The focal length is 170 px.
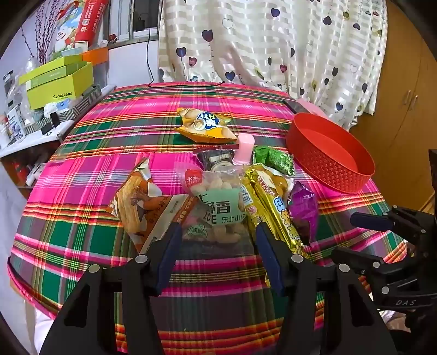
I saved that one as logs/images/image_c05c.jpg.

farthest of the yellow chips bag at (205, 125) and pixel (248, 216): The yellow chips bag at (205, 125)
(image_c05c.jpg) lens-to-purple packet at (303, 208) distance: 17 cm
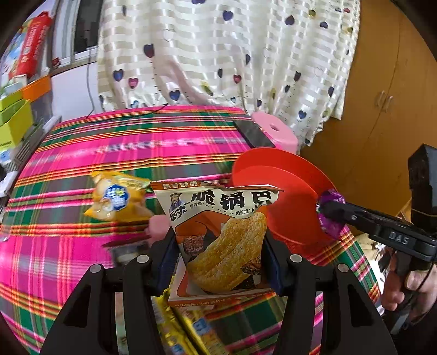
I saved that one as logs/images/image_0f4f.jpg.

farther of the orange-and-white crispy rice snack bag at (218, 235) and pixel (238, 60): Pixel (238, 60)
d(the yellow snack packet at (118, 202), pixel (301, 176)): 36 cm
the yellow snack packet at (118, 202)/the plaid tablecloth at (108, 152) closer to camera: The yellow snack packet
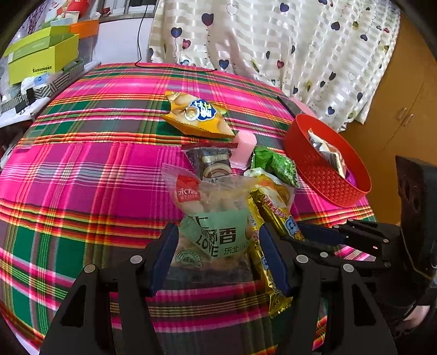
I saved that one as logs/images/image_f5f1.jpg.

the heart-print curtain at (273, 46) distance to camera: 54 cm
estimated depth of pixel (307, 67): 61 cm
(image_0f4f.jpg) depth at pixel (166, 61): 46 cm
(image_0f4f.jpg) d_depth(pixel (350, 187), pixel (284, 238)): 57 cm
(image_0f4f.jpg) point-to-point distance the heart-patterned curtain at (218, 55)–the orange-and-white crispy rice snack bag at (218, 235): 69 cm
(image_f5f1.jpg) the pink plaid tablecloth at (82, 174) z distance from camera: 15 cm
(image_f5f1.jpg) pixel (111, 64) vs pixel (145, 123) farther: Pixel (111, 64)
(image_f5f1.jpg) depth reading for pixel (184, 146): 19 cm
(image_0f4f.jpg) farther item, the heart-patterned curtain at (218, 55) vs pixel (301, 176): The heart-patterned curtain at (218, 55)
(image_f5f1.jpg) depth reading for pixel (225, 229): 11 cm
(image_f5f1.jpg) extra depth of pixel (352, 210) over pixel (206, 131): 4 cm
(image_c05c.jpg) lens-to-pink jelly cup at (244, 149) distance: 25 cm
